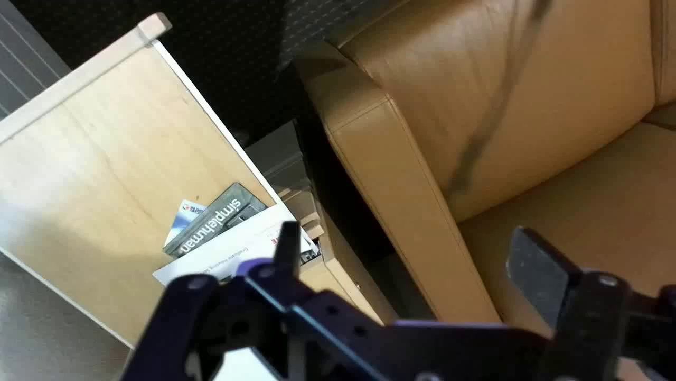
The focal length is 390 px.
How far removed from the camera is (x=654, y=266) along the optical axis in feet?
2.436

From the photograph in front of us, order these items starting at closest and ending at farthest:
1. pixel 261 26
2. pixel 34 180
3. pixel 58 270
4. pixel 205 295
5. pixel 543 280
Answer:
1. pixel 205 295
2. pixel 543 280
3. pixel 34 180
4. pixel 58 270
5. pixel 261 26

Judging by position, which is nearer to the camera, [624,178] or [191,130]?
[191,130]

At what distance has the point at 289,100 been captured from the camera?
1189 mm

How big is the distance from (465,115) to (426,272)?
13.24 inches

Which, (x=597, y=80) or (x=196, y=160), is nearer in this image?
(x=196, y=160)

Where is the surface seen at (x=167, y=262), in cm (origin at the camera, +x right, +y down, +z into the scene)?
(-25.4, 10.4, 57.5)

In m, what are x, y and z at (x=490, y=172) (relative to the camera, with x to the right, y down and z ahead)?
(0.351, -0.046, 0.896)

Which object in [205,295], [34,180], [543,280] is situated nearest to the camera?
[205,295]

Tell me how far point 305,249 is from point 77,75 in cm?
36.7

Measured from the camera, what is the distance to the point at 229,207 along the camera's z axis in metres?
0.548

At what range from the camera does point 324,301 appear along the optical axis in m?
0.095

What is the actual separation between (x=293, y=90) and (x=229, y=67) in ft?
0.642

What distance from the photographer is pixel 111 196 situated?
0.512 meters

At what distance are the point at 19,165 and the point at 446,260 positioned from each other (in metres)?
0.657

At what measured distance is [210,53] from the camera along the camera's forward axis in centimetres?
109.4

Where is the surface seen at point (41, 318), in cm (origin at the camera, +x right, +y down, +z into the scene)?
(-44.1, 18.8, 57.6)

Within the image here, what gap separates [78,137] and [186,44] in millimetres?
701

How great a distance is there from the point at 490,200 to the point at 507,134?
0.554ft

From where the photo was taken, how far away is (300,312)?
0.298 feet

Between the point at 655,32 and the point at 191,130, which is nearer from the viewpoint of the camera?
the point at 191,130

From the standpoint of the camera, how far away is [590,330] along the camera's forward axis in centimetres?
8.9

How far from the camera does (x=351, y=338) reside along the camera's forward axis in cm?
8.3
